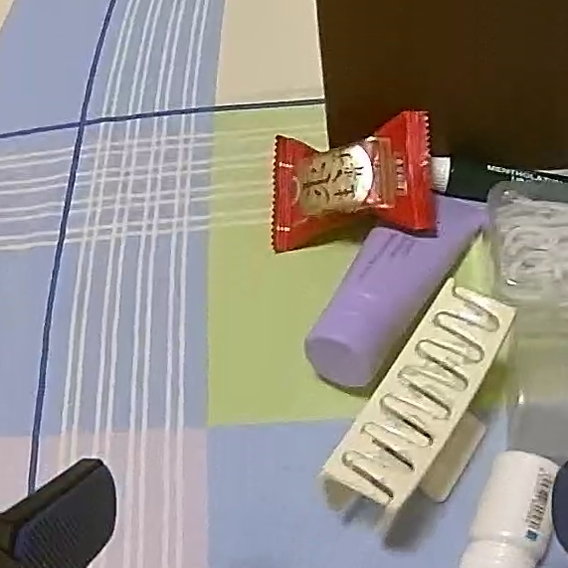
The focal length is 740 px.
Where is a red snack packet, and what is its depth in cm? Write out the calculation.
Pixel: (379, 175)
Edges: (273, 191), (430, 169)
Size in the image = sqrt((430 - 273)**2 + (191 - 169)**2) = 159 px
Physical size ~ 6.9 cm
Depth = focal length * physical size / size in the image = 740 * 6.9 / 159 = 32.1 cm
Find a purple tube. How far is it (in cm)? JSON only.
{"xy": [396, 274], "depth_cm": 28.2}
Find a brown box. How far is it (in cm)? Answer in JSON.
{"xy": [556, 22], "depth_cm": 25.9}
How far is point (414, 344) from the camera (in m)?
0.245
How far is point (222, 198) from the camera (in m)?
0.336
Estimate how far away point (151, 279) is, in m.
0.315
